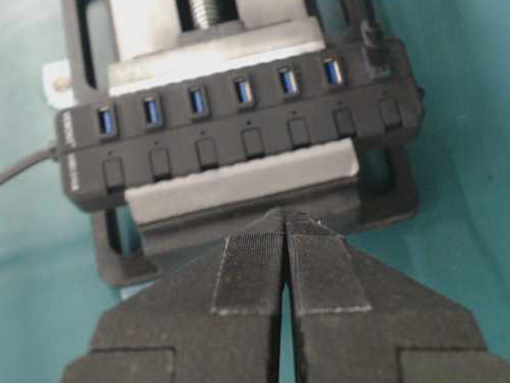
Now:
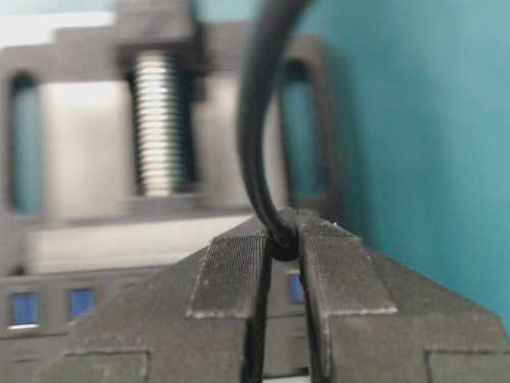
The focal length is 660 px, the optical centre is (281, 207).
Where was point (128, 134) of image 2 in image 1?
[175, 2]
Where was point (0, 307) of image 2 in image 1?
[82, 124]
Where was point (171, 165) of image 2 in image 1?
[212, 8]
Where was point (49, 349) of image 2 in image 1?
[126, 150]
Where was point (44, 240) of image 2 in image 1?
[112, 70]
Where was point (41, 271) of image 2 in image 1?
[113, 95]
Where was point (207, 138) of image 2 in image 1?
out of view
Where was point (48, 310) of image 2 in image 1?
[121, 121]
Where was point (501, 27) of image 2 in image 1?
out of view
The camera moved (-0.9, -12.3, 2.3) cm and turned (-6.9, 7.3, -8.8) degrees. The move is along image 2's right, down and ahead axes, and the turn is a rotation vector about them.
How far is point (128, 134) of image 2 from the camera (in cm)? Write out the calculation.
Same point in image 1: (175, 2)
Lens distortion: small
Corrected for the turn = (175, 2) rotated by (6.9, -7.3, 8.8) degrees = (121, -118)
Disparity in y = -118 − 134 = -252 px
Pixels from centre = -118 − 207 = -325 px
Depth = (focal length × move down − pixels from centre × move ahead) / disparity = (660 × (-12.3) − (-325) × 2.3) / (-252) = (-8118 − (-747.5)) / (-252) = -7370.5 / (-252) = 29.2 cm
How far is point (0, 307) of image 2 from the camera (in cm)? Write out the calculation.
Same point in image 1: (82, 124)
Lens distortion: small
Corrected for the turn = (82, 124) rotated by (6.9, -7.3, 8.8) degrees = (2, -3)
Disparity in y = -3 − 307 = -310 px
Pixels from centre = -3 − 207 = -210 px
Depth = (focal length × move down − pixels from centre × move ahead) / disparity = (660 × (-12.3) − (-210) × 2.3) / (-310) = (-8118 − (-483)) / (-310) = -7635 / (-310) = 24.6 cm
